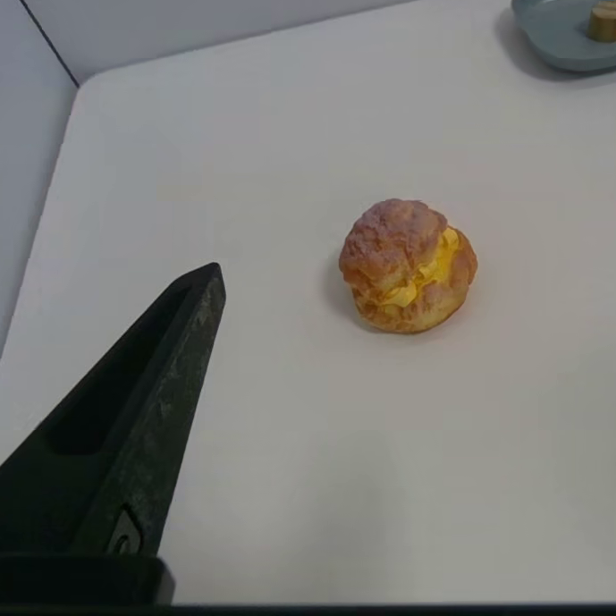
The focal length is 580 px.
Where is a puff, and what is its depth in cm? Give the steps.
Position in the image: (407, 261)
Endpoints: (354, 224), (453, 311)
Apparent span = √((453 − 354)² + (311 − 224)²) = 132 px
True span ≈ 7.4 cm
Depth = focal length × true span / apparent span = 580 × 7.4 / 132 = 32.5 cm
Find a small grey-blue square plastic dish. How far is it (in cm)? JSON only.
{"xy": [553, 0], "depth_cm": 51.9}
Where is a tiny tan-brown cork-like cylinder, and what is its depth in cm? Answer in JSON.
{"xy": [610, 18], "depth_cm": 46.0}
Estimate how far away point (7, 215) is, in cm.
41.9
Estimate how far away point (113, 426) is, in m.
0.079
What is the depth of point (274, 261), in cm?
38.7
